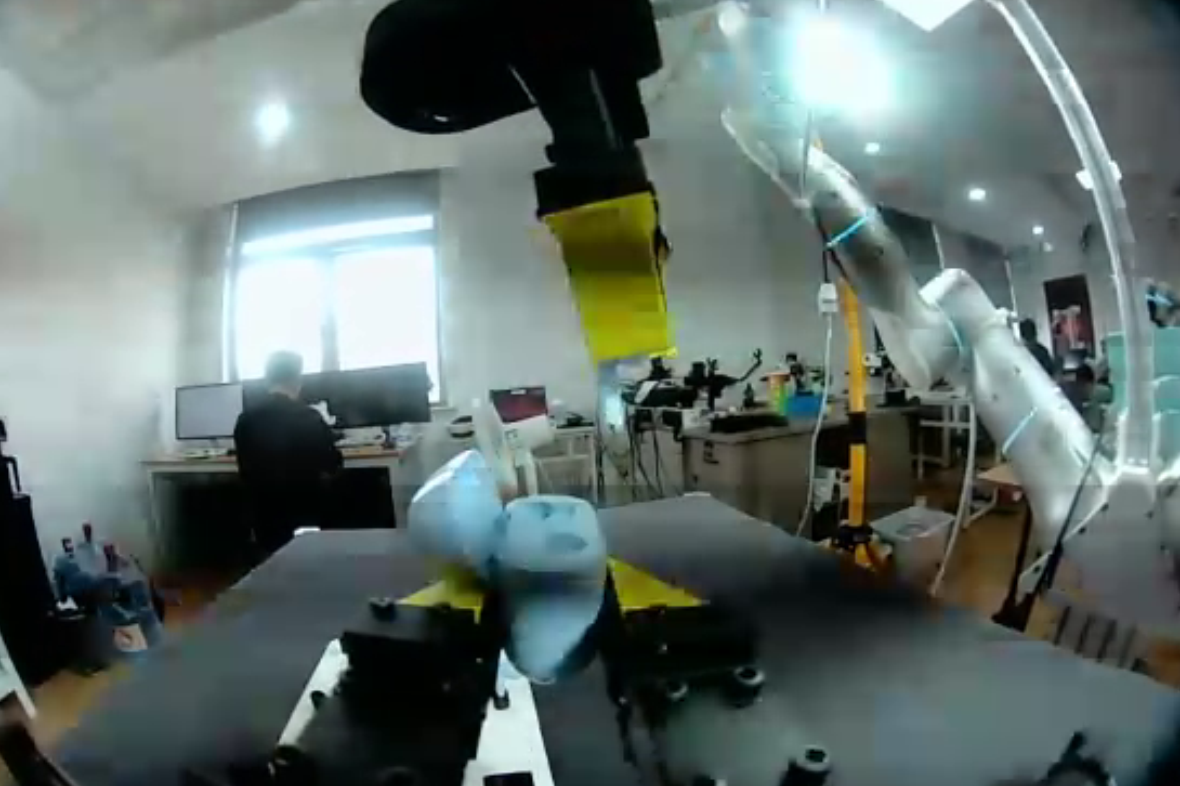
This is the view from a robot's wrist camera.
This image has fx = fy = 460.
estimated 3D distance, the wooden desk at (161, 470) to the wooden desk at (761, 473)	296.1 centimeters.
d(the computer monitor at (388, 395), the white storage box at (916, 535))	261.7 centimeters.
